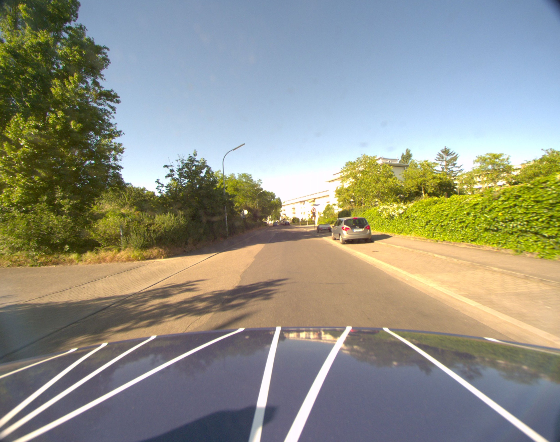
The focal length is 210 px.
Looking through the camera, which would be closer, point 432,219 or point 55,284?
point 55,284

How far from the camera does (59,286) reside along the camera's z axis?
242 inches

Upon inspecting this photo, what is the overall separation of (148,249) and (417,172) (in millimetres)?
52417

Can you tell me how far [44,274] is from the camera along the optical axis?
7.87m

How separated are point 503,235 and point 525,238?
0.57 metres

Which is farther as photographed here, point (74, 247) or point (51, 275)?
point (74, 247)

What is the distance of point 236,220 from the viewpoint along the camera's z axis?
25.3 metres

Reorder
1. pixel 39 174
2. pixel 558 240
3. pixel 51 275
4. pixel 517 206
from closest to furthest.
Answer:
1. pixel 558 240
2. pixel 517 206
3. pixel 51 275
4. pixel 39 174

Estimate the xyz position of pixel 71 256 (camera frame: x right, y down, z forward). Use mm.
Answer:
(-9586, 1618, 9459)

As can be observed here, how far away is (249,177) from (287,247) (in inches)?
1653

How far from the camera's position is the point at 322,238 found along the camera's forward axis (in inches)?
675

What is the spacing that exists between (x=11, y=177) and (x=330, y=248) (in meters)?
15.8

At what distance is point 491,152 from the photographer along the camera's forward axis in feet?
149

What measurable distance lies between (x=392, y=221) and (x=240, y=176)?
139ft

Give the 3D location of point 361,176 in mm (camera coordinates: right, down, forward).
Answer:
(17233, -9370, 44508)

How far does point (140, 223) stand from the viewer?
35.3 feet

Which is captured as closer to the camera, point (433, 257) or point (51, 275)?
point (433, 257)

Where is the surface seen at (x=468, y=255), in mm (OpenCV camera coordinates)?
(6209, 1154, 6899)

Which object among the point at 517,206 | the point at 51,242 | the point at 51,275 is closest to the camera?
the point at 517,206

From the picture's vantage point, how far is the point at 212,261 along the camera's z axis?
31.4ft

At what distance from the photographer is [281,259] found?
8.87 m

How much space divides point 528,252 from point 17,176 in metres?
20.3

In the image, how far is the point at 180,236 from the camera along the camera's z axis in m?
11.4
